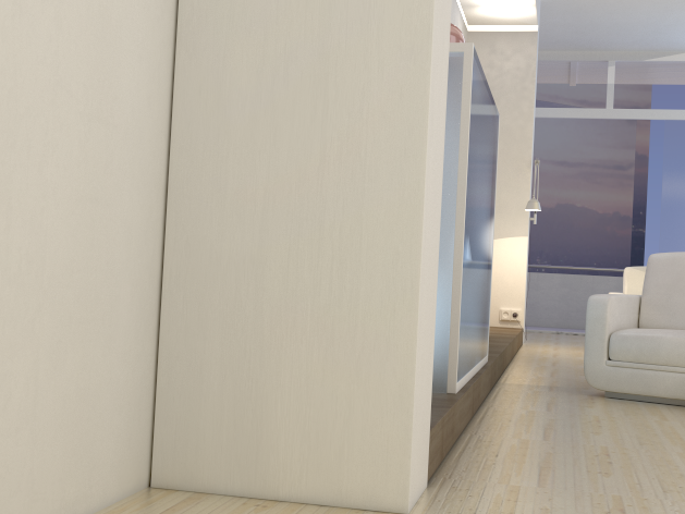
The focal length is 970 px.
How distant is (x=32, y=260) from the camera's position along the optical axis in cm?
203

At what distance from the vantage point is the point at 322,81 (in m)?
2.58

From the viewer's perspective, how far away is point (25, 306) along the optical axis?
2.02 metres

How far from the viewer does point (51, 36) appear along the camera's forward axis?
6.77 ft

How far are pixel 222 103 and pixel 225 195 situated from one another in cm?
25

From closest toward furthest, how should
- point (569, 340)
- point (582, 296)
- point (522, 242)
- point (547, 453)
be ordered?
point (547, 453) → point (522, 242) → point (569, 340) → point (582, 296)

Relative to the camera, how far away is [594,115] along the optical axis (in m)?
12.1

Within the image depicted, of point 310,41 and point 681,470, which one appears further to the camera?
point 681,470

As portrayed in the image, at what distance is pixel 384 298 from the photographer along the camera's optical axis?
253 centimetres

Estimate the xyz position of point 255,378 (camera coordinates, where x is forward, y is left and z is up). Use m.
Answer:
(2.60, 0.23, -0.33)

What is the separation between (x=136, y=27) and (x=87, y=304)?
0.72 meters

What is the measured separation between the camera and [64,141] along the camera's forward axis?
7.01ft

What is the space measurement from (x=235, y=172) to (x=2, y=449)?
993mm

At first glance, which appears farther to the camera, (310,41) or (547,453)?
(547,453)

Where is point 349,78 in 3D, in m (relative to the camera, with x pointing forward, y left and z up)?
(2.57, -0.02, 0.47)

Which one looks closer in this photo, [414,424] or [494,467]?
[414,424]

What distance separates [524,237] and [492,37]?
2079mm

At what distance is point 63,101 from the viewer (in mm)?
2124

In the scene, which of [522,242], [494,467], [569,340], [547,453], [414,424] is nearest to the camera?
[414,424]

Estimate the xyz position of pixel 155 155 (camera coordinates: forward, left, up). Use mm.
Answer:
(2606, 504, 274)

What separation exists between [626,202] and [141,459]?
681 inches

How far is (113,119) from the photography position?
7.74 feet

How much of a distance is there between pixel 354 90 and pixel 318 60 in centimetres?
13
